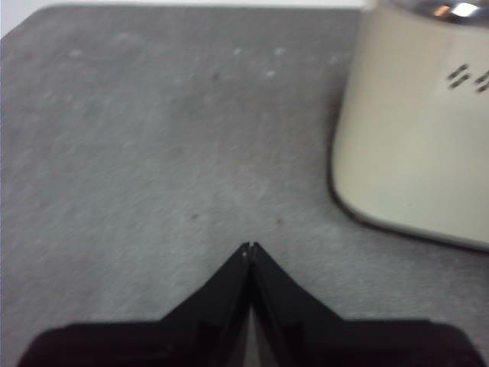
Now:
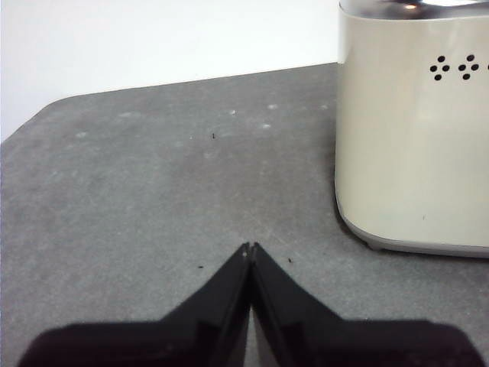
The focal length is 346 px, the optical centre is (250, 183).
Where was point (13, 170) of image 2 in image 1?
[4, 85]
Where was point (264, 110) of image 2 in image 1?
[271, 54]
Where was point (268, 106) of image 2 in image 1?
[275, 50]
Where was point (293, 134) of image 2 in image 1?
[297, 87]
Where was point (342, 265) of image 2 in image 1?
[327, 232]
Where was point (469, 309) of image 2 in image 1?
[432, 287]
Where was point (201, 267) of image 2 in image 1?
[195, 216]
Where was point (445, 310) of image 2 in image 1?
[411, 285]
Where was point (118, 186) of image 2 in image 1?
[115, 119]
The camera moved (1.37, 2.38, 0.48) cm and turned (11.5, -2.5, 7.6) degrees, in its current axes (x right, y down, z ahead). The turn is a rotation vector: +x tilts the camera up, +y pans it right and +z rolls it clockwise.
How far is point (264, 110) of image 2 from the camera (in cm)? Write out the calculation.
In image 1: (271, 54)
Lens distortion: small
Corrected for the turn = (271, 54) rotated by (-11.5, 2.5, -7.6) degrees = (273, 126)
Shift in y = 126 - 110 = 16 px
Pixels from centre = 126 - 183 = -57 px
Depth = (focal length × move down - pixels from centre × move ahead) / shift = (346 × 2.38 - (-57) × 0.48) / 16 = (823.48 - (-27.36)) / 16 = 850.84 / 16 = 53.2 cm
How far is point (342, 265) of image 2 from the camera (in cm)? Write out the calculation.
In image 1: (327, 232)
Lens distortion: small
Corrected for the turn = (327, 232) rotated by (-11.5, 2.5, -7.6) degrees = (358, 294)
Shift in y = 294 - 265 = 29 px
Pixels from centre = 294 - 183 = 111 px
Depth = (focal length × move down - pixels from centre × move ahead) / shift = (346 × 2.38 - 111 × 0.48) / 29 = (823.48 - 53.28) / 29 = 770.2 / 29 = 26.6 cm
